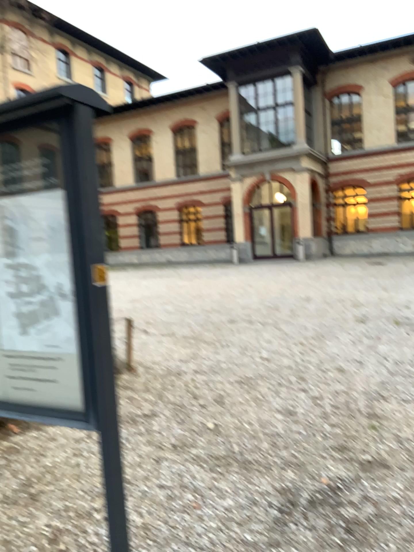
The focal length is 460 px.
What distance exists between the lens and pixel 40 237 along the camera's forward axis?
5.51 ft

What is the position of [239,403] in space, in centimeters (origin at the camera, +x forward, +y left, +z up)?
(398, -29, -115)

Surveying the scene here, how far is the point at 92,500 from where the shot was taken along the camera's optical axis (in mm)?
2623

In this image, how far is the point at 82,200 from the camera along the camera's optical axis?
5.14ft

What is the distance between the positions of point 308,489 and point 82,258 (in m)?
1.97

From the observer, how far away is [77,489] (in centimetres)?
275

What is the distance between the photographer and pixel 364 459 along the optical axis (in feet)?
9.78

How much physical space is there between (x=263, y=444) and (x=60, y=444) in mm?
1467

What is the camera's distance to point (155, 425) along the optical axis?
361 centimetres

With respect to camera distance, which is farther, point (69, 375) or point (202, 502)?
point (202, 502)

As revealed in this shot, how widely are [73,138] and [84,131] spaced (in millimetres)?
48

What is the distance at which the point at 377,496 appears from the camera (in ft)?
8.46

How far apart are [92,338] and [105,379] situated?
0.15 m

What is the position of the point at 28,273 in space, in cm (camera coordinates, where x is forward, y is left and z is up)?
(173, 67, -1)

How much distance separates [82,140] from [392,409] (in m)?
3.29

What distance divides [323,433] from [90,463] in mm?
1649

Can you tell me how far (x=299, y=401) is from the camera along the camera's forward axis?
157 inches

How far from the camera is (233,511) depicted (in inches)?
97.6

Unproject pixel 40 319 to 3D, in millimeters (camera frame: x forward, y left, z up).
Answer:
(1728, 616, -184)
